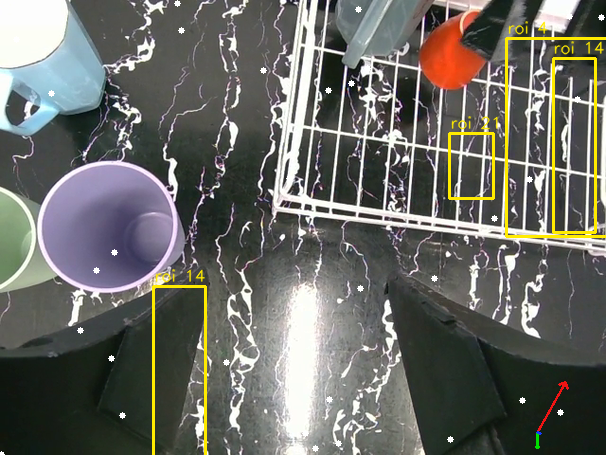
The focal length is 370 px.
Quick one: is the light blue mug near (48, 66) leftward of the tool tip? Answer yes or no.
yes
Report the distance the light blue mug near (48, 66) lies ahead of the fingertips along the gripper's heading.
18.1 centimetres
